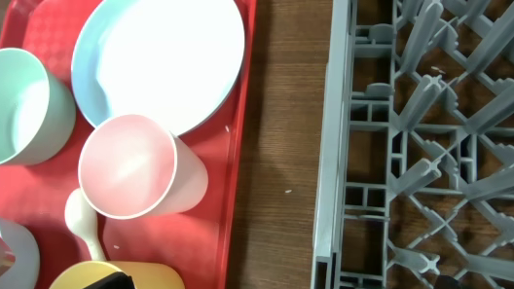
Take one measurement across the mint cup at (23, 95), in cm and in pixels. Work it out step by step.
Real span ≈ 11.5 cm
Endpoints: (23, 50), (23, 164)
Span in the image = 164 - 50 = 114 px
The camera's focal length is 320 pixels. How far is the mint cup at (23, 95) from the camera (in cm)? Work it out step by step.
Distance from the camera = focal length · real span / span in the image = 320 · 11.5 / 114 = 32.3 cm
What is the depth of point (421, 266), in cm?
17.2
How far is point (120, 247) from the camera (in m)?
0.299
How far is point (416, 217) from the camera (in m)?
0.256
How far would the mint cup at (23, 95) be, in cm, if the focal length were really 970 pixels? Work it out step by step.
Distance from the camera = focal length · real span / span in the image = 970 · 11.5 / 114 = 97.9 cm
